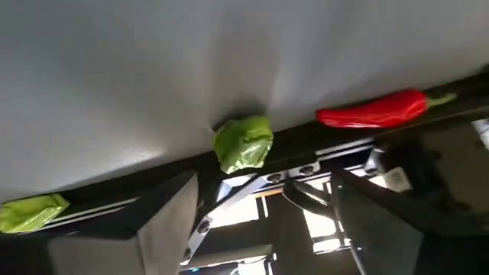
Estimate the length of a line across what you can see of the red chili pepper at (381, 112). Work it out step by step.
Physical size ~ 6.9 cm
Edge pixels: (328, 125), (455, 94)
Size in the image = sqrt((455 - 328)**2 + (125 - 94)**2) = 131 px
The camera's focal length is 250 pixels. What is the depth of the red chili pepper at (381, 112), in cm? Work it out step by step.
Distance from the camera = focal length * physical size / size in the image = 250 * 6.9 / 131 = 13.2 cm
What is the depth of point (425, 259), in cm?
6.3
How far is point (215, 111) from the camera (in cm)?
12.4
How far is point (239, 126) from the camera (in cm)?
12.3
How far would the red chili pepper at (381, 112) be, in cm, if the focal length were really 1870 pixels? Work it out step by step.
Distance from the camera = focal length * physical size / size in the image = 1870 * 6.9 / 131 = 98.5 cm
